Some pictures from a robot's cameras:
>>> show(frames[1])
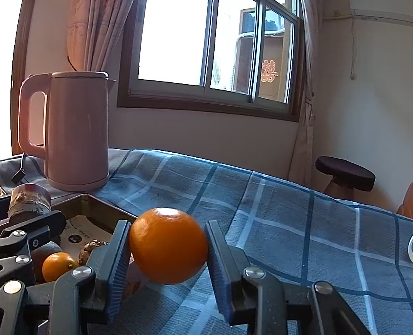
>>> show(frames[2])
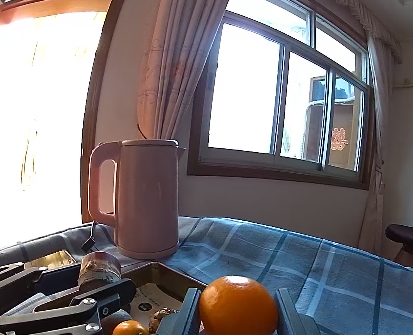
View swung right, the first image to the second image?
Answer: no
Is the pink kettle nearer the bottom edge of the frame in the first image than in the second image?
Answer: no
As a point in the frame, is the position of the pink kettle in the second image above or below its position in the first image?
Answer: below
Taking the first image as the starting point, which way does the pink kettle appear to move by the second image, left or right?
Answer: right
